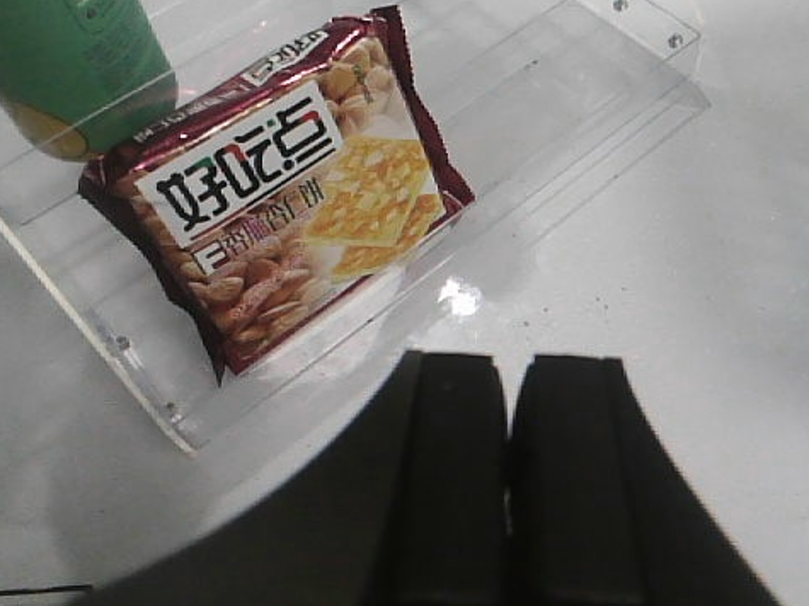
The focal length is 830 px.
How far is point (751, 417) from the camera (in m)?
0.386
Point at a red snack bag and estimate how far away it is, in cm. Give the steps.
Location: (298, 177)
Edges: (157, 273), (415, 92)
Size in pixels = sqrt((415 - 157)**2 + (273 - 92)**2) = 315 px
Real size ~ 13.6 cm
Distance from the camera = focal length * real size / size in pixels = 830 * 13.6 / 315 = 35.8 cm
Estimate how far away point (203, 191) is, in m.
0.330
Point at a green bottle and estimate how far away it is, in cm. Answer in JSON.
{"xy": [60, 33], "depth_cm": 29.9}
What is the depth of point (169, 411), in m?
0.381
